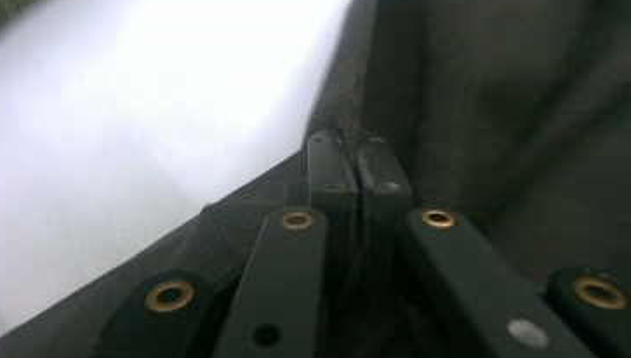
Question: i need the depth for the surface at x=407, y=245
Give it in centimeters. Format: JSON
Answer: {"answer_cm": 8.0}

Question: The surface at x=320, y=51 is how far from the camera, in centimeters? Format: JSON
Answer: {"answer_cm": 19.7}

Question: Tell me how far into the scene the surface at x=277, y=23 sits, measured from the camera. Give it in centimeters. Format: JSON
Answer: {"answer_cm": 20.9}

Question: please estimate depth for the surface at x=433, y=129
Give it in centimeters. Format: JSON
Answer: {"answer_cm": 16.9}

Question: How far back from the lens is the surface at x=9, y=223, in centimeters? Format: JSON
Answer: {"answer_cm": 19.3}

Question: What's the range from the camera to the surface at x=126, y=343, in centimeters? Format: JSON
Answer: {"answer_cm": 5.2}

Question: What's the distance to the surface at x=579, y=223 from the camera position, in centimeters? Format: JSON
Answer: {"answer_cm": 15.1}

